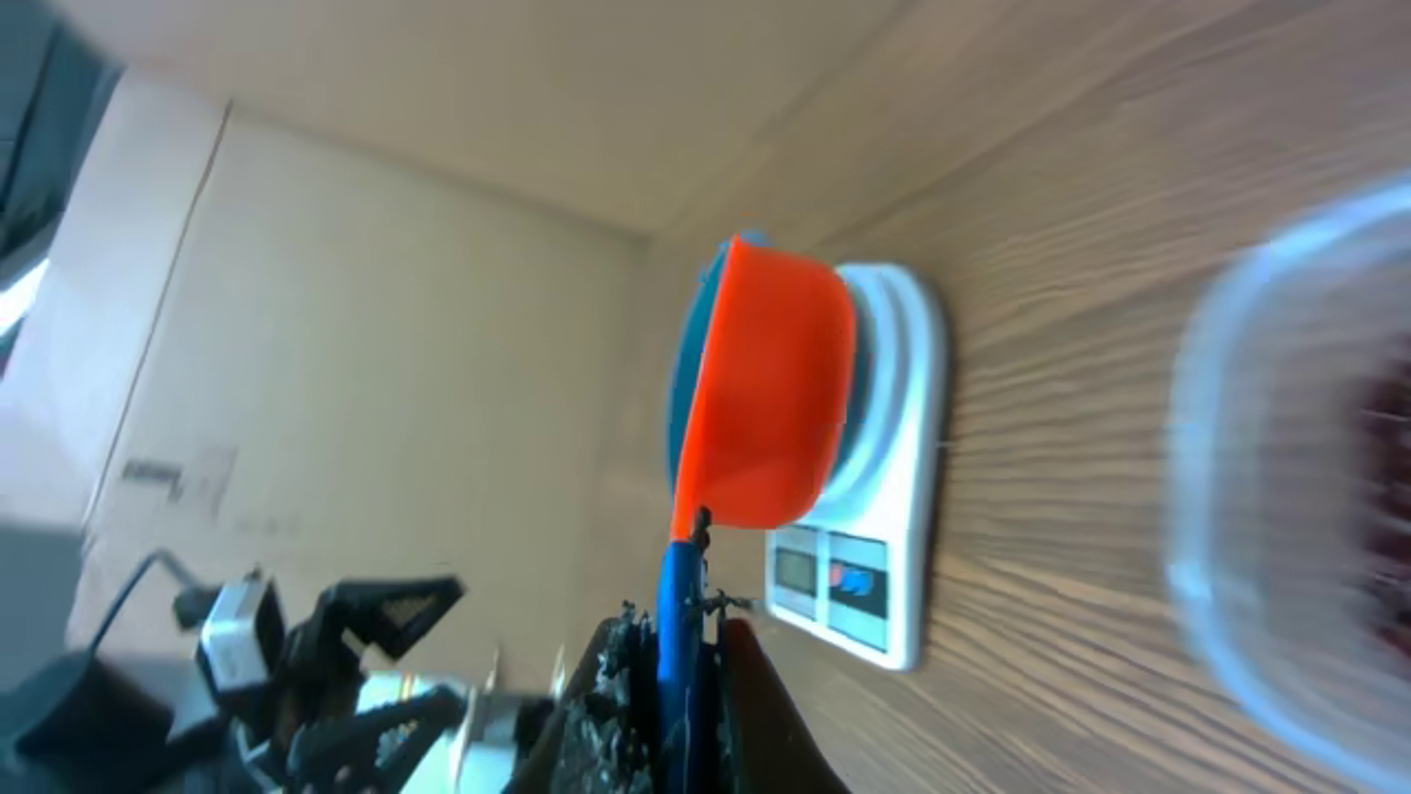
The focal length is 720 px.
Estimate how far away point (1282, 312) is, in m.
0.162
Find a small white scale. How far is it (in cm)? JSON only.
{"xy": [845, 563], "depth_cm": 40.0}
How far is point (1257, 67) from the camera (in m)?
0.251
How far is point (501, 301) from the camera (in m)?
1.109
